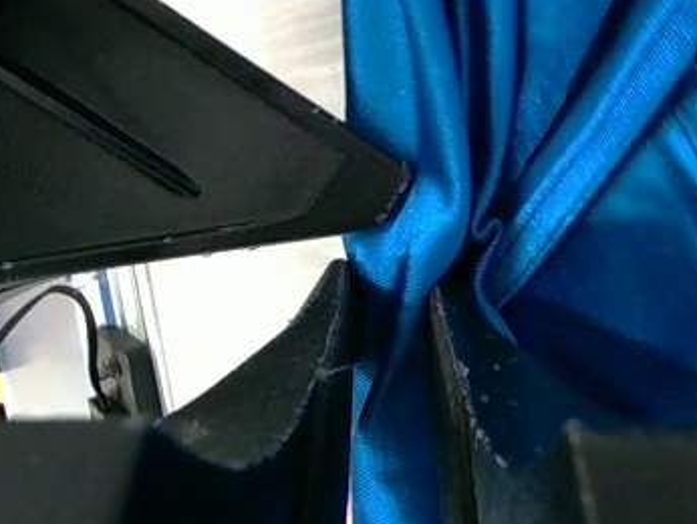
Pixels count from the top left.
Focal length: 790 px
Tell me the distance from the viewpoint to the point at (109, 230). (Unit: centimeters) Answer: The camera is 14 cm from the point at (109, 230).
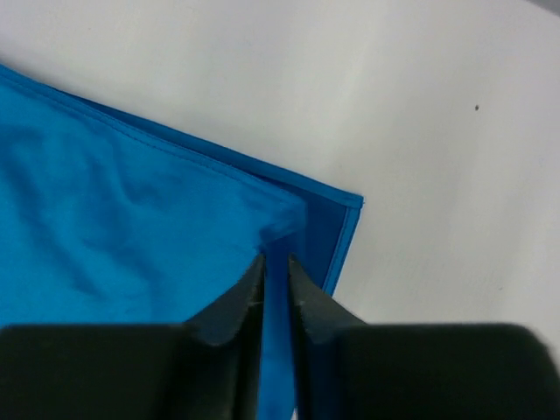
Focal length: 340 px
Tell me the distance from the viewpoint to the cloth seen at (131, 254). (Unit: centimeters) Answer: The camera is 20 cm from the cloth seen at (131, 254).
